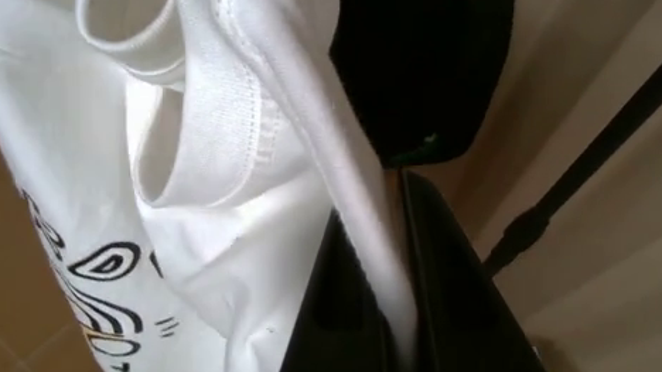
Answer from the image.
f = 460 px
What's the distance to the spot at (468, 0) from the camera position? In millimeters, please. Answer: 483 mm.
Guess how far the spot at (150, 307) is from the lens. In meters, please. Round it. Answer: 0.18 m.
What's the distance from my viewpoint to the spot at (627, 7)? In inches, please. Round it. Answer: 21 in.
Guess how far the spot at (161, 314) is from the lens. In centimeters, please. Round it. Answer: 18 cm.
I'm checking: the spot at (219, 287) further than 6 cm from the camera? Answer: Yes.
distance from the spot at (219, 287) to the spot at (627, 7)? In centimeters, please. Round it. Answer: 61 cm.
